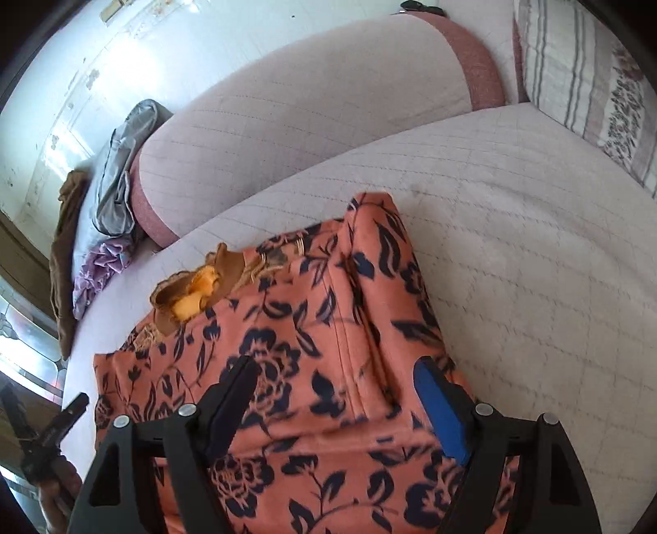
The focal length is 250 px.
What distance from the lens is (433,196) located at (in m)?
0.267

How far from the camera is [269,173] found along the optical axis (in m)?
0.385

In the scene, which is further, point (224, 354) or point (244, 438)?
point (224, 354)

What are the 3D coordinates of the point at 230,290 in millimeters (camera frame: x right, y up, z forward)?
(-111, -10, 261)

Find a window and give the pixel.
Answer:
[25,341]

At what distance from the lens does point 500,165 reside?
261 millimetres

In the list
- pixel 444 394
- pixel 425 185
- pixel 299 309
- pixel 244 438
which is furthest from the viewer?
pixel 425 185

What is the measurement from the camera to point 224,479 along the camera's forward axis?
0.457ft

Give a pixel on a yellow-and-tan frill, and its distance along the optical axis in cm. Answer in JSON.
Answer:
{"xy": [193, 296], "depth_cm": 28.2}

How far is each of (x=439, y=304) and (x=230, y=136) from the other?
0.387m

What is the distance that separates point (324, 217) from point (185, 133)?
11.93 inches

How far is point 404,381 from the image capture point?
0.136m

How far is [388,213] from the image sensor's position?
208 mm

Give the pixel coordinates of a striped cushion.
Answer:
(583, 82)

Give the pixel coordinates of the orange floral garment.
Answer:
(312, 370)

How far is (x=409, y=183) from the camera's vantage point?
0.292 m

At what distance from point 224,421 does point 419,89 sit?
1.432ft

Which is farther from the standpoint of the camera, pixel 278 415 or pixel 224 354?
pixel 224 354

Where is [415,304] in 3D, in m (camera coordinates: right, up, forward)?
(0.056, -0.015, 0.162)

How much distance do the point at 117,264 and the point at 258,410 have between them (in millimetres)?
560

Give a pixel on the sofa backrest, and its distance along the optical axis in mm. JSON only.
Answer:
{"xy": [312, 107], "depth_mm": 315}

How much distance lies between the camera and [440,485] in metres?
0.102
